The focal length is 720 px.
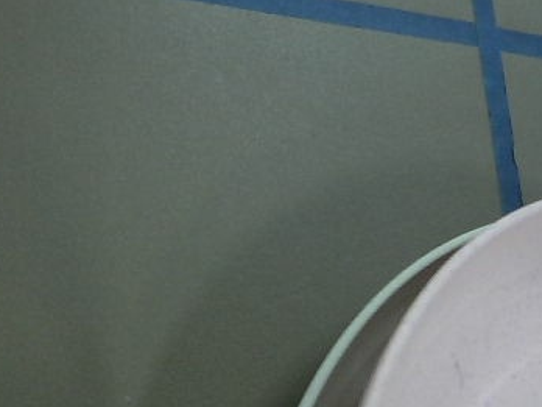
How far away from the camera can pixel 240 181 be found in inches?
8.60

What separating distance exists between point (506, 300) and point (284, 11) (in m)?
0.117

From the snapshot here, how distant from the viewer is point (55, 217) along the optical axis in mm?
195

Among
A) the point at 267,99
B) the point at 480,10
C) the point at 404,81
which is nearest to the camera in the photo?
the point at 267,99

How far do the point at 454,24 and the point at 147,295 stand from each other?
0.503ft

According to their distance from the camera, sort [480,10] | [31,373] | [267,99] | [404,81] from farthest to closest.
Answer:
[480,10], [404,81], [267,99], [31,373]

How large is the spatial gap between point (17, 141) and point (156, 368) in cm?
7.2

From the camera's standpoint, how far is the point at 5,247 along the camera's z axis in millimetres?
189

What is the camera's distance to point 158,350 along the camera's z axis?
7.69 inches

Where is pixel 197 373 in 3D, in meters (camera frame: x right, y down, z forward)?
(-0.020, 0.047, 0.197)

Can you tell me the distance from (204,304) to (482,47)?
146 millimetres

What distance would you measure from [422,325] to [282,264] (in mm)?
53

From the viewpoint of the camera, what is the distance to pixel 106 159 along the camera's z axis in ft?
0.674

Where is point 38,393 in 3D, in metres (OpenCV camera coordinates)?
(-0.059, 0.048, 0.182)

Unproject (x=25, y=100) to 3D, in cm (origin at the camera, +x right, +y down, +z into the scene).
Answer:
(-6.8, -2.8, 20.2)

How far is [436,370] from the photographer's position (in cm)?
19.1

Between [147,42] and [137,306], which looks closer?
[137,306]

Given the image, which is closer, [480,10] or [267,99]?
[267,99]

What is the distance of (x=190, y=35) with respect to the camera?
227 millimetres

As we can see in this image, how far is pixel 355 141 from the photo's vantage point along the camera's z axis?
23.8 cm

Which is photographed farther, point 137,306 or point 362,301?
point 362,301

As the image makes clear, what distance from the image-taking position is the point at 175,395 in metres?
0.193
